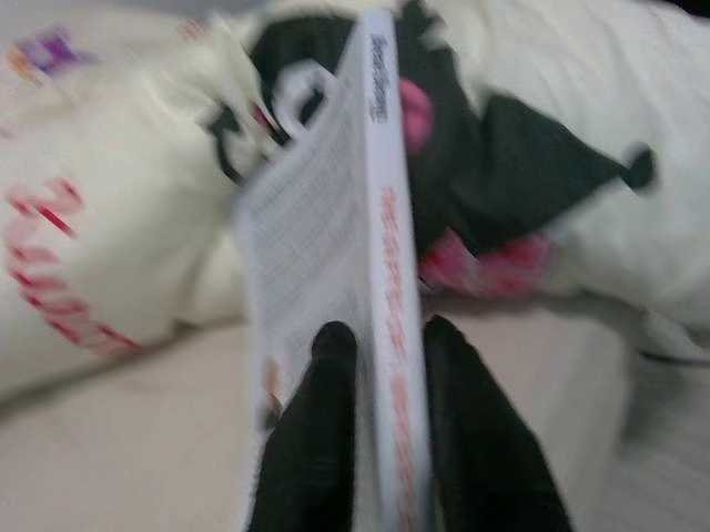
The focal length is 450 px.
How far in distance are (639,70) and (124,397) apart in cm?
34.9

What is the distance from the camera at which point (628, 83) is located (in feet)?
0.68

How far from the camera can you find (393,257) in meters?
0.09

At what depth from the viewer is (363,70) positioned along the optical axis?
11.8 centimetres

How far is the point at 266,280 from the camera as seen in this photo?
20.7 centimetres

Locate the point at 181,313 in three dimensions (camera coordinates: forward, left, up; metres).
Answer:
(0.258, 0.103, -0.026)

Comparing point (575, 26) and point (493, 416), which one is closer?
point (493, 416)

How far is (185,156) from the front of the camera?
0.23 m

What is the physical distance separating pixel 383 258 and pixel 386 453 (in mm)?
38

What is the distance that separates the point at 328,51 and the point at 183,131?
0.275 feet

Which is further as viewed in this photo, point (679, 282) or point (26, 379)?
point (26, 379)

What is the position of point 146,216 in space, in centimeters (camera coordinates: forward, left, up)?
(24.1, 11.5, 2.7)

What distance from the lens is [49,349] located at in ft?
0.83

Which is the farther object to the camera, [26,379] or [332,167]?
[26,379]

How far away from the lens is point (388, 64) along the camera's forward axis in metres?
0.12

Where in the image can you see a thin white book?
(355,255)

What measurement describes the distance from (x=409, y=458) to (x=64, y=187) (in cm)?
24.2

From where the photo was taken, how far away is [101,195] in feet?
0.77
